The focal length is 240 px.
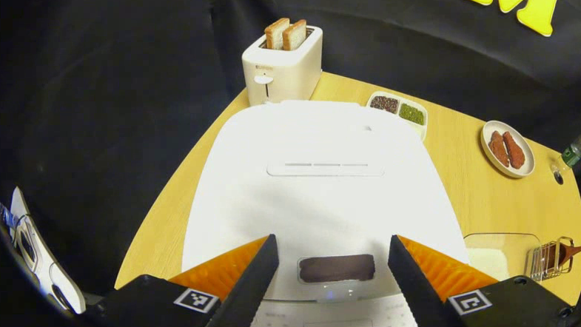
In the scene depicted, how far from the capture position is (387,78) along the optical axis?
62.4 centimetres

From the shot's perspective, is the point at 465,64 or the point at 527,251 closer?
the point at 527,251

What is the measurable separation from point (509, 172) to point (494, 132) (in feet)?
0.50

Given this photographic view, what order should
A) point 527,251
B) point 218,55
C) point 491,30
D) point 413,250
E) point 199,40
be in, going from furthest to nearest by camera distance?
point 218,55
point 199,40
point 491,30
point 527,251
point 413,250

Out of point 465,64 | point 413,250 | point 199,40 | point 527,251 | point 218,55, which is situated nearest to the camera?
point 413,250

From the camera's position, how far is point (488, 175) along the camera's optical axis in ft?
1.29

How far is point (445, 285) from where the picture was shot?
8.0 cm

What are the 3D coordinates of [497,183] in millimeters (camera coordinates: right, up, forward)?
(455, -63, 378)

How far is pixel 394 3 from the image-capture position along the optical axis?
0.43 m

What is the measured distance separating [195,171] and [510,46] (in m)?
0.87

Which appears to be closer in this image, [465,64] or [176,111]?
[465,64]

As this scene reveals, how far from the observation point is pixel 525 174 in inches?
13.95

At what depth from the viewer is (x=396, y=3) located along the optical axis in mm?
425

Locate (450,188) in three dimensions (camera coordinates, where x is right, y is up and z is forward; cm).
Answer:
(30.9, -6.3, 38.5)

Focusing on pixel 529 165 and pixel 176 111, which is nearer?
pixel 529 165

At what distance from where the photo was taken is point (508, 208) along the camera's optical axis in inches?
13.21

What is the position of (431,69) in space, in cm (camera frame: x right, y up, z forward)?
(39.7, 30.9, 54.1)

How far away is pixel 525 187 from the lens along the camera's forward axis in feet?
1.17

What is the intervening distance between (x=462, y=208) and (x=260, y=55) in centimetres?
50.3

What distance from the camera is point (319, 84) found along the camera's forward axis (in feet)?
1.93

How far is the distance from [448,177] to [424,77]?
0.38m

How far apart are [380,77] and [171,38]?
644 mm

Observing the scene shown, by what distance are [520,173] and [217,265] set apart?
2.063 ft
